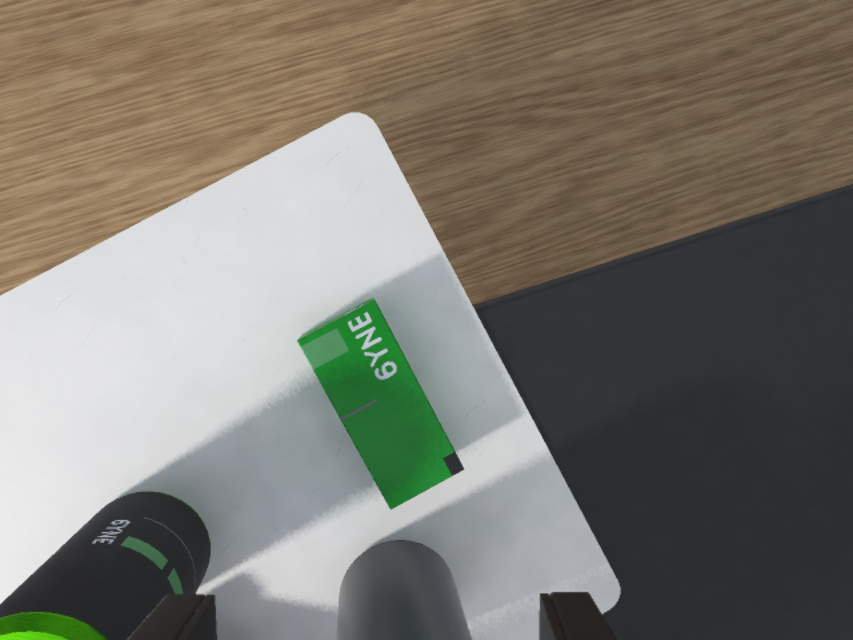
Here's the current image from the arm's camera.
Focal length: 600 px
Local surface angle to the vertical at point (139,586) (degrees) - 0 deg
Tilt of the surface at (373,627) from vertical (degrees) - 0 deg
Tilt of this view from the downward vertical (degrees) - 8 deg
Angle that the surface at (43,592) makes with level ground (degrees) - 90 deg
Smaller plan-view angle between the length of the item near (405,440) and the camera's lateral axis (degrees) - 63 deg
